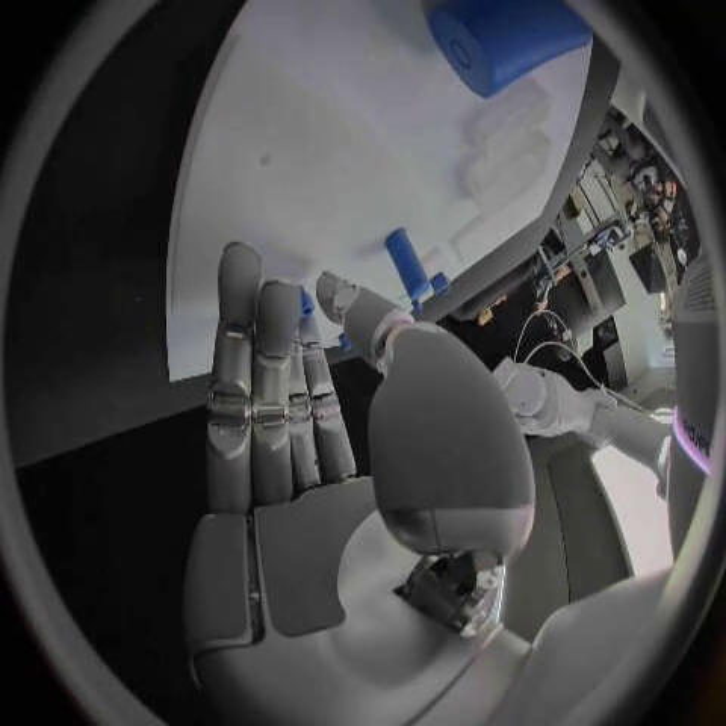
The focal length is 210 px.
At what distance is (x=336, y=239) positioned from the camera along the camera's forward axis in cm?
11.7

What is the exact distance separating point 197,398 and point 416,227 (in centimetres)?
32.3

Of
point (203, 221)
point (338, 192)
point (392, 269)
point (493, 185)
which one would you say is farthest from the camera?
point (392, 269)

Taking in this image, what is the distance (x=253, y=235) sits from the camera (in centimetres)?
8.3

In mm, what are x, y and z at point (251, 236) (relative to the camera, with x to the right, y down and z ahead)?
(-51, -49, 83)

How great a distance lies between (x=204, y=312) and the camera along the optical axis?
0.353 feet

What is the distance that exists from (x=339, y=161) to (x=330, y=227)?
0.036 m

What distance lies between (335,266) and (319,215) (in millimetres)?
49

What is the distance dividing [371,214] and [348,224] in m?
0.015

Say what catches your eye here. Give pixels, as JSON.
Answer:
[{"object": "open palm", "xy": [289, 456]}]

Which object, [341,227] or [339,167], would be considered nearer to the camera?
[339,167]

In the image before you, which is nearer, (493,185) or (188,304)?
(188,304)

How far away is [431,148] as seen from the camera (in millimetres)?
83

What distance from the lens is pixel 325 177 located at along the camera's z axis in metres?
0.076

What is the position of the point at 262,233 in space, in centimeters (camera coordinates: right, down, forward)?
(-4.6, -5.0, 8.6)

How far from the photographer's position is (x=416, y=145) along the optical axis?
0.078m

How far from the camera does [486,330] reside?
7.920 ft

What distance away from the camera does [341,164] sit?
0.239 ft
